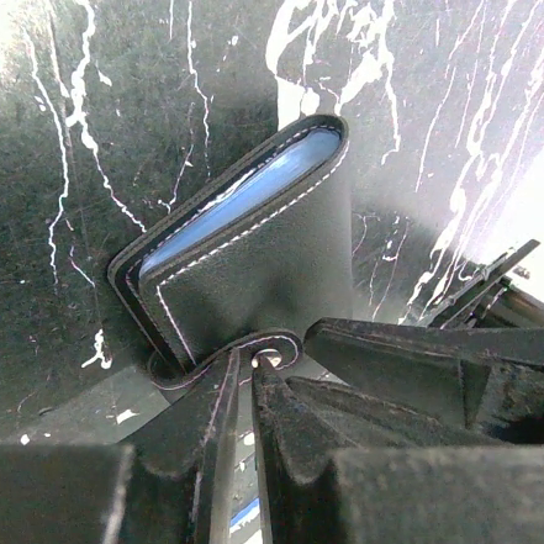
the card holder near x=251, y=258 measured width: 2.7 inches.
